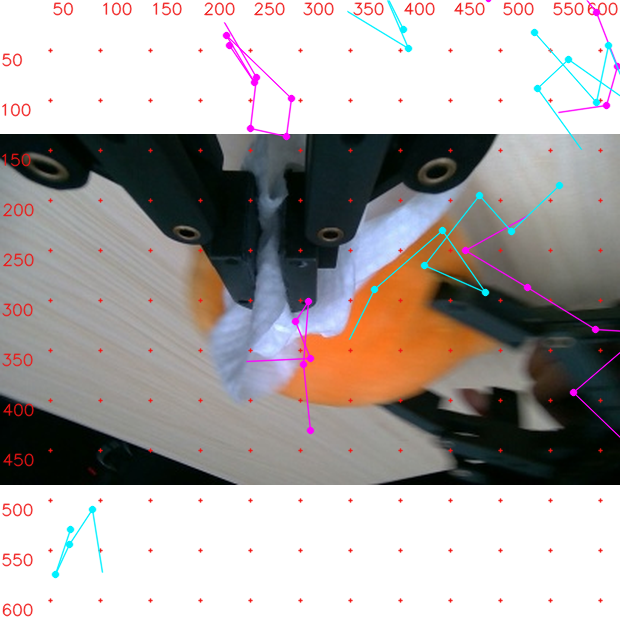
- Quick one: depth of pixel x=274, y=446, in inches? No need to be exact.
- Maybe 17 inches.
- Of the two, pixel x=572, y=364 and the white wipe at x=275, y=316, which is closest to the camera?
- That's the white wipe at x=275, y=316.
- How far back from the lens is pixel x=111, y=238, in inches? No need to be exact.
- Approximately 8 inches.
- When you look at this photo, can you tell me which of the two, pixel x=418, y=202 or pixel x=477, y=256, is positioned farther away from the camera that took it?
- Looks like pixel x=477, y=256.
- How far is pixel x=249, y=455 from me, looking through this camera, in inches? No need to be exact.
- Pixel x=249, y=455 sits about 18 inches away.
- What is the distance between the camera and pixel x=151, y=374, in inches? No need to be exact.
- It's about 12 inches away.
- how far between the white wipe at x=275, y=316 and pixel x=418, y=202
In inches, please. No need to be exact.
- It's about 2 inches.
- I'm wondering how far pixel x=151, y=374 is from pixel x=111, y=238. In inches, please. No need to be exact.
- Somewhere around 6 inches.
